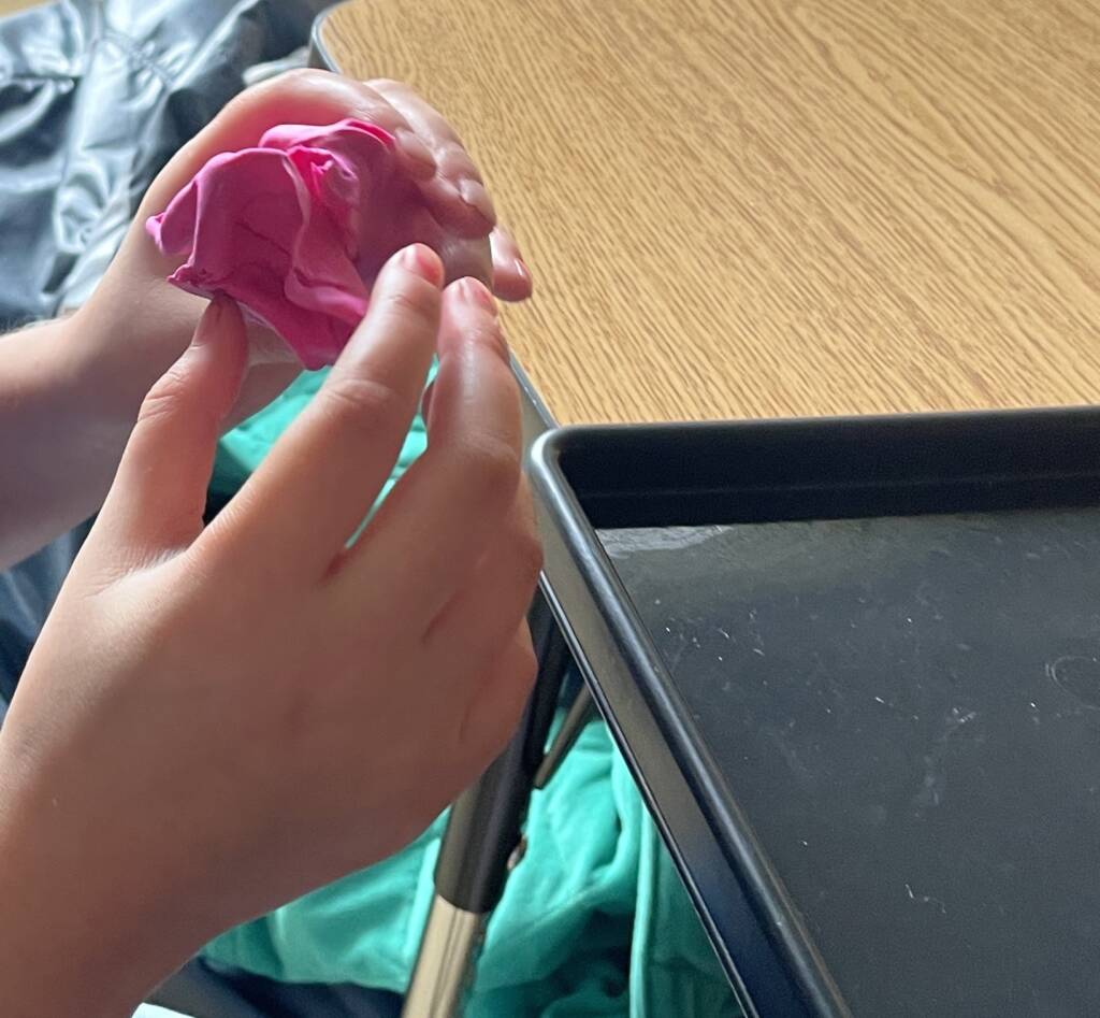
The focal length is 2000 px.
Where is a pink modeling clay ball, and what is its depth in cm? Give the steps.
Position in the image: (292, 230)
Opposite edges: (174, 283), (407, 180)
Size in pixels = √((407 - 174)² + (283 - 180)²) = 255 px
Real size ≈ 4.8 cm
Depth = focal length · real size / size in pixels = 2000 · 4.8 / 255 = 37.6 cm
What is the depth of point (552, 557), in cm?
39.3
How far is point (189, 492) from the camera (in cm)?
36.1
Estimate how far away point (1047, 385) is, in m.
0.464
